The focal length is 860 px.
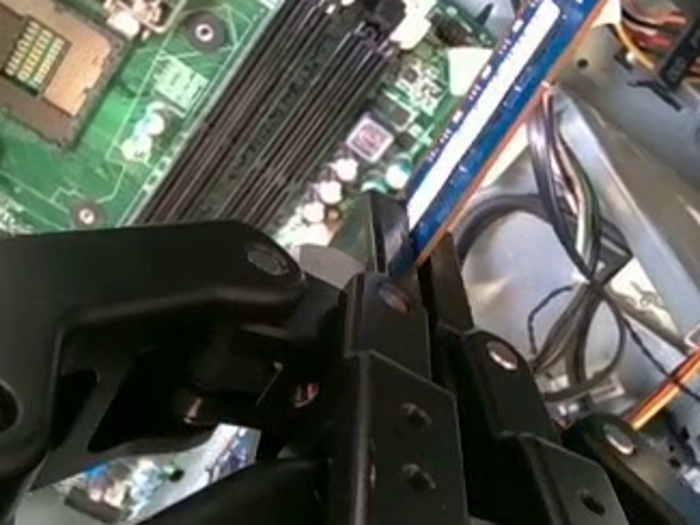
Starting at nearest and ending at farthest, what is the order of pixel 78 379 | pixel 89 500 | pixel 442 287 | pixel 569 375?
pixel 78 379, pixel 442 287, pixel 569 375, pixel 89 500

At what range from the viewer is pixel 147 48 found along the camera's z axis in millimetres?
256

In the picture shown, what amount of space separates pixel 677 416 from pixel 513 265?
96 millimetres

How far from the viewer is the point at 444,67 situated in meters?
0.257

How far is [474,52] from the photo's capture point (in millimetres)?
250

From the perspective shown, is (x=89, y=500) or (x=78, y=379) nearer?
(x=78, y=379)

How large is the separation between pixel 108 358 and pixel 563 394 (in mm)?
225

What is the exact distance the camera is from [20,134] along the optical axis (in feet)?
0.885

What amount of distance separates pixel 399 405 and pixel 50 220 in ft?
0.721

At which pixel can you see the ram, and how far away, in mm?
(498,87), 136 mm

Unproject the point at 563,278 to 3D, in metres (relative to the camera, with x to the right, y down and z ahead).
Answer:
(0.077, 0.006, 0.305)

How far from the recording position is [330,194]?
0.875 ft

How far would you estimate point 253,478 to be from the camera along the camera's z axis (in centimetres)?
8.3

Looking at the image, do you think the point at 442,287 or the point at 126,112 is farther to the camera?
the point at 126,112

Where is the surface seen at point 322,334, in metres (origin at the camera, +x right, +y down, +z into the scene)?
(-0.004, 0.009, 0.112)

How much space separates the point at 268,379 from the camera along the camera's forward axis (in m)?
0.110

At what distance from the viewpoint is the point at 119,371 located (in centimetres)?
9.3
